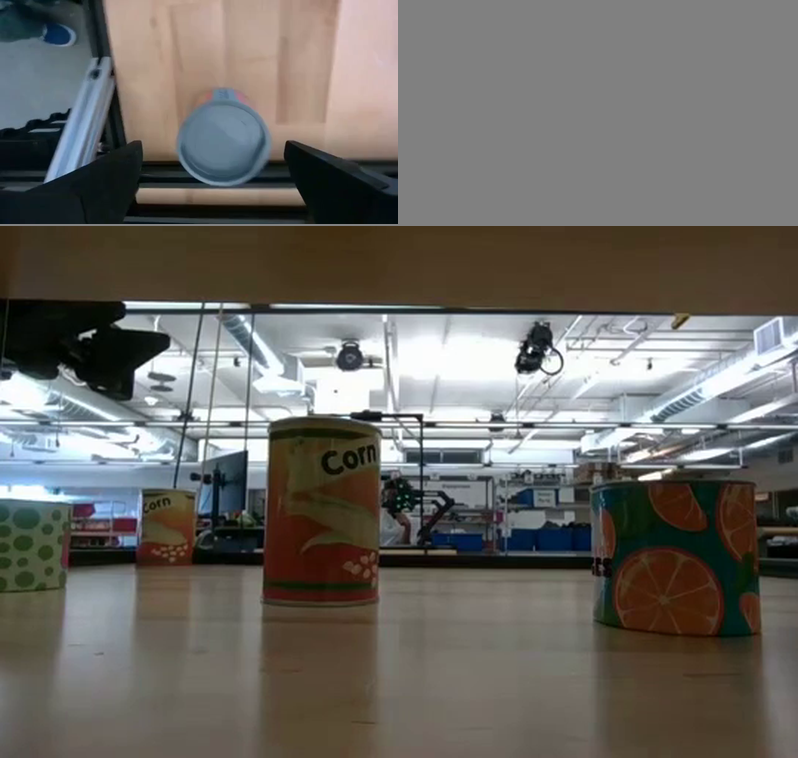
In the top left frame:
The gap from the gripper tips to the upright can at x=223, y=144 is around 4.6 centimeters.
